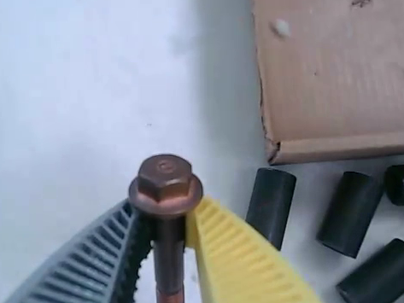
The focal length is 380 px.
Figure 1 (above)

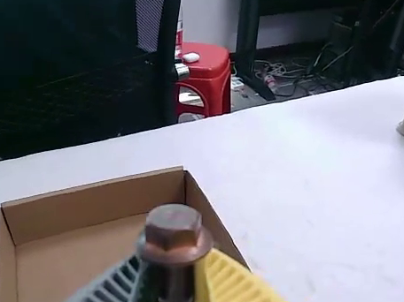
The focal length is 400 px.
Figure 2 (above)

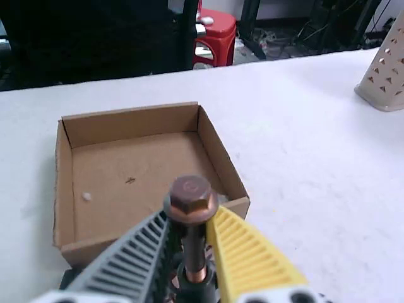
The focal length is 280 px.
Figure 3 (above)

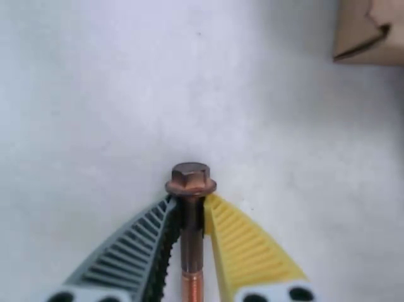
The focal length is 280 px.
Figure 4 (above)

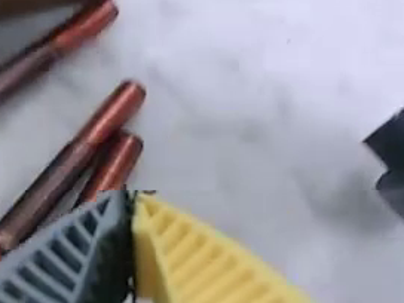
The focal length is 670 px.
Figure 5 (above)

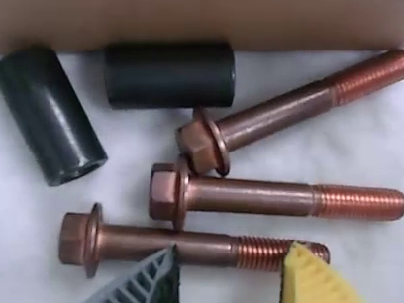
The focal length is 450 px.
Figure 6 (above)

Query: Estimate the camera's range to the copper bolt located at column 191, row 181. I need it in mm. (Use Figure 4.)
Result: 122 millimeters
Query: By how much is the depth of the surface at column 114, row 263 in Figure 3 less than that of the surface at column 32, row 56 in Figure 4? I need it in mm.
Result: 48 millimeters
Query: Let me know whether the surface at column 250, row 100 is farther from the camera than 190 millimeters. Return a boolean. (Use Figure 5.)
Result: true
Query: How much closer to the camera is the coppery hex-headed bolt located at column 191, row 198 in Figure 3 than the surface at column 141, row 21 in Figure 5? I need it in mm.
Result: 148 millimeters
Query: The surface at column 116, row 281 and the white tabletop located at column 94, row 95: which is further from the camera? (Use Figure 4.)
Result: the white tabletop located at column 94, row 95
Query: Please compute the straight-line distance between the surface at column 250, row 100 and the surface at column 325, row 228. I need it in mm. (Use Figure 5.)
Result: 57 millimeters
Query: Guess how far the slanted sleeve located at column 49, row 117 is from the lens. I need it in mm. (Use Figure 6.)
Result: 158 millimeters
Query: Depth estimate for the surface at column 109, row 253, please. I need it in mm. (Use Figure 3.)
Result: 93 millimeters
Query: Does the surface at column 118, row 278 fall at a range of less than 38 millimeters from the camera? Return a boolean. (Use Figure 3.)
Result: false
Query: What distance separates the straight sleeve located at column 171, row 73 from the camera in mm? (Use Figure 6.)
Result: 162 millimeters
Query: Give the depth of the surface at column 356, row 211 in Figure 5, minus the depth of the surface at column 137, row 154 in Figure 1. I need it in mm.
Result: 58 millimeters
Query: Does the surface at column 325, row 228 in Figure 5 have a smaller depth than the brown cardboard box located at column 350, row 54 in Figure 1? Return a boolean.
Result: false
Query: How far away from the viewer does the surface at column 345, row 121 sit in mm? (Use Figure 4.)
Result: 147 millimeters
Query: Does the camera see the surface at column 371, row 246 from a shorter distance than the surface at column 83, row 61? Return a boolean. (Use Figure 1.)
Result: true
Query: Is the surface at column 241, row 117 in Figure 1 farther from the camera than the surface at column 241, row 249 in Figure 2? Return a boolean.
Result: false
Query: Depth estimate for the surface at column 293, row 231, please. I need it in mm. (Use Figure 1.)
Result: 200 millimeters
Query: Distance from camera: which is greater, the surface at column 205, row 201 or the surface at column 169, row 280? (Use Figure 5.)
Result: the surface at column 205, row 201
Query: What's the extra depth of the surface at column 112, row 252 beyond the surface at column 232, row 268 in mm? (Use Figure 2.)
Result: 208 millimeters
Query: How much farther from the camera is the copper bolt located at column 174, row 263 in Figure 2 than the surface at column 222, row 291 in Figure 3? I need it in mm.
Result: 24 millimeters
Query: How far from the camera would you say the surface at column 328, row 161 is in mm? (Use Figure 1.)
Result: 207 millimeters
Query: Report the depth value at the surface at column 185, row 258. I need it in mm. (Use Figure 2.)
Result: 109 millimeters
